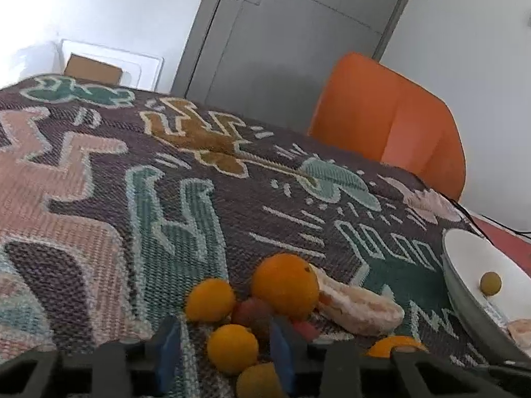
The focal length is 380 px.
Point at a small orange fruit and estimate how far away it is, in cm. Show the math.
Pixel: (284, 279)
Edges: (259, 264), (316, 304)
Size in pixels = sqrt((316 - 259)^2 + (304 - 264)^2) = 70 px
Actual size: about 4.0 cm
Depth = focal length * actual size / size in pixels = 380 * 4.0 / 70 = 21.7 cm
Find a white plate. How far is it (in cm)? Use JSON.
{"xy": [467, 251], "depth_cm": 35.5}
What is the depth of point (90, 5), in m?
1.31
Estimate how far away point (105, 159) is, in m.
0.29
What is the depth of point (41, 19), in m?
1.30
